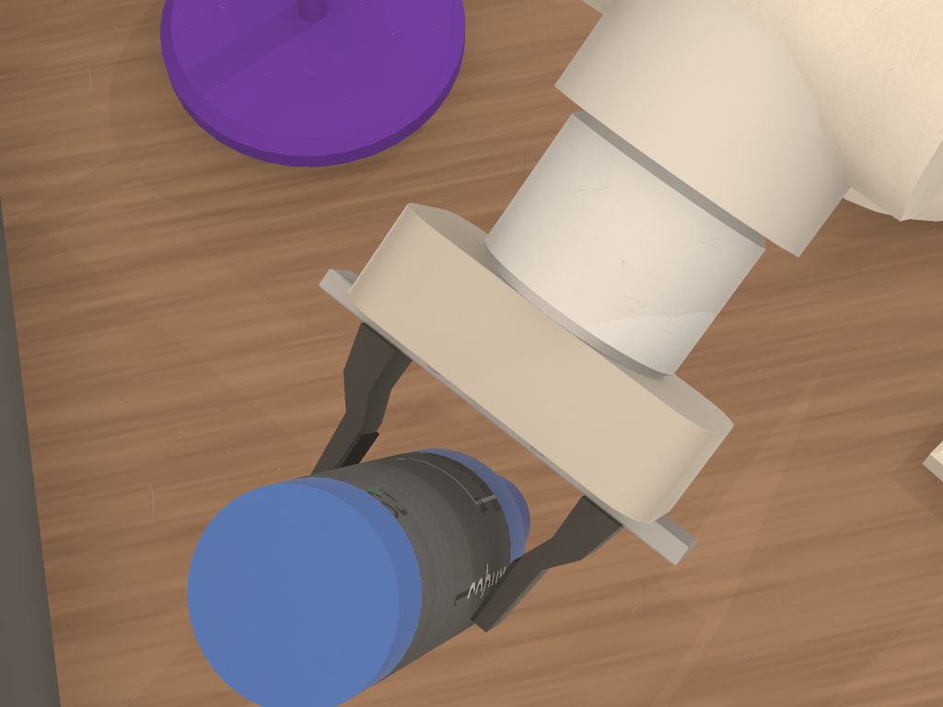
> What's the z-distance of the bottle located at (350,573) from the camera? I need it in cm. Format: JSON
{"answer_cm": 35}
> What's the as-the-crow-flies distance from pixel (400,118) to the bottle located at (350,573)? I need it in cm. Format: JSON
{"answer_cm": 27}
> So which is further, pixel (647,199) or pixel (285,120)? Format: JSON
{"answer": "pixel (285,120)"}
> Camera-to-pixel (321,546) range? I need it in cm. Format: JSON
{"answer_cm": 35}
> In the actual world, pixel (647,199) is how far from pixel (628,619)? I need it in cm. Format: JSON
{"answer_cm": 20}
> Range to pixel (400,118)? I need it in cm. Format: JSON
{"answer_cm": 59}
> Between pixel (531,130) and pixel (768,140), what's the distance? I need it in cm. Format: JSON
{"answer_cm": 25}
